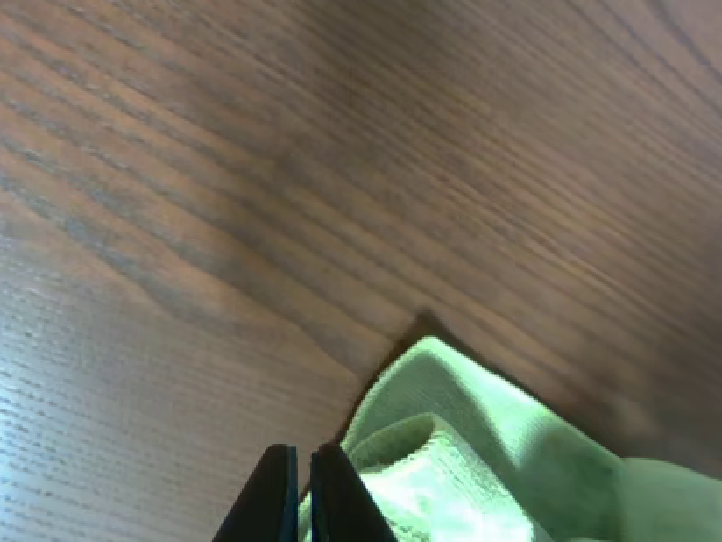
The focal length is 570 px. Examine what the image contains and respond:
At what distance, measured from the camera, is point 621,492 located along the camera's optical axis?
11.26 inches

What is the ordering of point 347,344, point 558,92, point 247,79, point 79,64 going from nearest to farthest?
point 79,64 < point 247,79 < point 347,344 < point 558,92

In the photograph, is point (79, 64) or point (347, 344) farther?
point (347, 344)

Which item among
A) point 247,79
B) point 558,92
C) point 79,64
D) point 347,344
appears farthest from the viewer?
point 558,92

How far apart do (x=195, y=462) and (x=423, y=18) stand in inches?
8.03

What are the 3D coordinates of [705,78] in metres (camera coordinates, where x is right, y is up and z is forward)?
(0.176, 0.099, 0.313)

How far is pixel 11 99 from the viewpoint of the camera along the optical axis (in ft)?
0.595

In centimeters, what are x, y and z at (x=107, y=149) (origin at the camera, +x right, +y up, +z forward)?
(-9.1, 4.4, 19.5)

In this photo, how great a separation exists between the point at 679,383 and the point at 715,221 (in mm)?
87

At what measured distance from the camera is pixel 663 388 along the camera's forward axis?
0.310 meters

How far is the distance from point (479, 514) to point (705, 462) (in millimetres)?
184

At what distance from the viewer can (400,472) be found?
210 millimetres

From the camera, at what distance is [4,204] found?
0.597 ft

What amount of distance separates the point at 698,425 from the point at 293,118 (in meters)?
0.267

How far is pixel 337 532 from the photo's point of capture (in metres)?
0.065

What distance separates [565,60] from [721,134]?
0.349ft

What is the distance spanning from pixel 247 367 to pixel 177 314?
0.035 meters

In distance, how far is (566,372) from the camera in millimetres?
285

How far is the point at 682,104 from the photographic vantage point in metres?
0.307

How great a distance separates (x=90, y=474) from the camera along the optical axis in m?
0.198

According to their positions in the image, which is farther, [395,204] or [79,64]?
[395,204]

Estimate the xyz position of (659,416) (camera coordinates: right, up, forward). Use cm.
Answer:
(15.2, -7.5, 31.0)

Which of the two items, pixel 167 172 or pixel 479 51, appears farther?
pixel 479 51
